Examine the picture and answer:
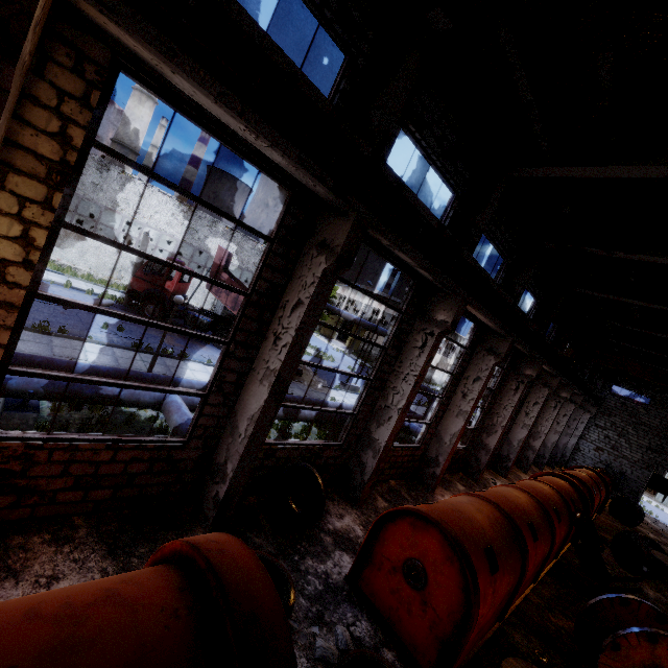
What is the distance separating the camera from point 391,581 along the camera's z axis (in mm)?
6137

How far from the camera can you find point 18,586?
430cm

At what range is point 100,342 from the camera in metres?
13.6

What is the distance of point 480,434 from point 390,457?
706 centimetres

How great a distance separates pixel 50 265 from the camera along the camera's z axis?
22.2m

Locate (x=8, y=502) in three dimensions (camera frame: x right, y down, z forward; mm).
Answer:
(-4662, 2417, 4789)

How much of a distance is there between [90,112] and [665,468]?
40.3 metres

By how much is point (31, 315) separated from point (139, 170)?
13.2 meters

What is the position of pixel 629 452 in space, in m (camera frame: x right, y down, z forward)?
(25.62, 10.26, 28.92)

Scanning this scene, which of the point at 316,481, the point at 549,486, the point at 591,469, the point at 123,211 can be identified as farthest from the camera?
the point at 123,211

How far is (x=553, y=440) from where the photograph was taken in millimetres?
25109

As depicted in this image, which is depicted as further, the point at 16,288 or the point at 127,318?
the point at 127,318

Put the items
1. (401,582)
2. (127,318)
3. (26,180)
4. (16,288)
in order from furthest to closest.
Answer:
1. (401,582)
2. (127,318)
3. (16,288)
4. (26,180)

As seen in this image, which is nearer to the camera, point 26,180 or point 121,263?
point 26,180

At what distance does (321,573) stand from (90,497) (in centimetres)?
451

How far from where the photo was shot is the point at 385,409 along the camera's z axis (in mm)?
9555

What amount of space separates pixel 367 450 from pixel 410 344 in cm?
327

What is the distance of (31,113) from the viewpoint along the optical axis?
367cm

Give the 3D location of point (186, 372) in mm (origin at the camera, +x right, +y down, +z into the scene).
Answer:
(-6546, 1689, 14805)

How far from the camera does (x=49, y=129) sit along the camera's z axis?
3.80 metres

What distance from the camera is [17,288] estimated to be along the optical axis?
4078 mm

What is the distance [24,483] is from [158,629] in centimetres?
398

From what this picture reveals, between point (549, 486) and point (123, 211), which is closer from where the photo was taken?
point (549, 486)
